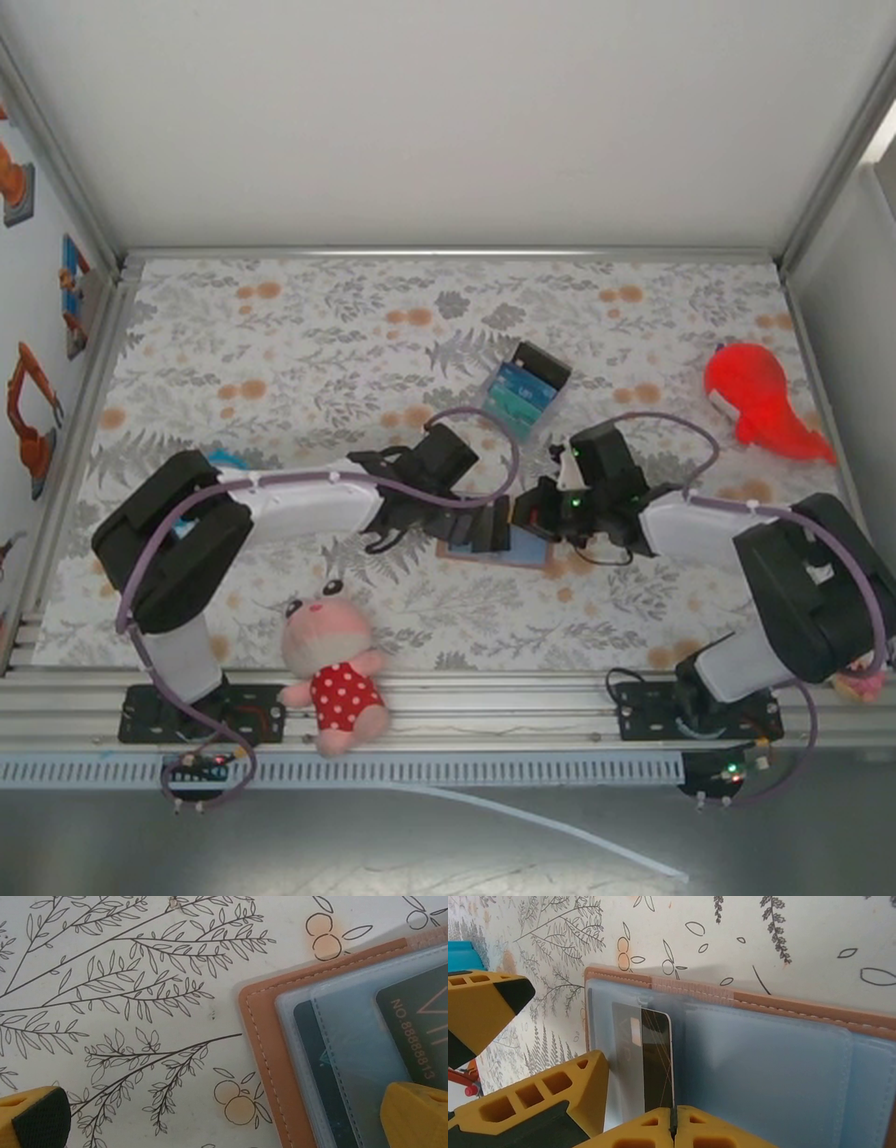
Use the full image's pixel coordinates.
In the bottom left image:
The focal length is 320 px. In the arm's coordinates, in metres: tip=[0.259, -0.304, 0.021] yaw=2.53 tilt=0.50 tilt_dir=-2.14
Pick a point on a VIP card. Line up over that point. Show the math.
VIP card: at (438, 1030)
Spot straight below the gripper: (225, 1087)
Error right in the picture: about 0.063 m
Error up in the picture: about 0.020 m
Picture right, in the arm's axes = (cos(yaw), sin(yaw)) = (cos(2.53), sin(2.53)) = (-0.819, 0.574)
Picture up, in the arm's axes = (-sin(yaw), cos(yaw)) = (-0.574, -0.819)
Move = error right * picture right + error up * picture up = 0.063 * (-0.819, 0.574) + 0.020 * (-0.574, -0.819) = (-0.063, 0.020) m
Target = tip + move = (0.259, -0.304) + (-0.063, 0.020) = (0.196, -0.284) m
Distance to move = sqrt((-0.063)^2 + 0.020^2) = 0.066 m
Lined up to begin with (within 0.02 m)? 0.066 >= 0.02, so no
